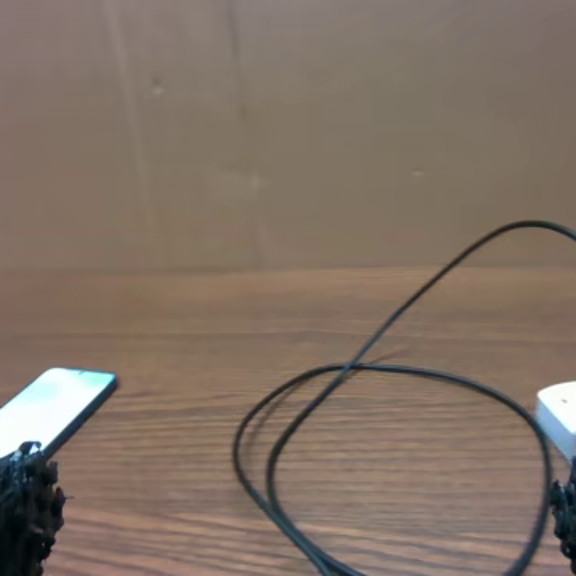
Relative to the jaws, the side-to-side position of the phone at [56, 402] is 0.213 m to the left.
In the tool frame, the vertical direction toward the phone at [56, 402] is down.
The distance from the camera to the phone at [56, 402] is 0.420 m.
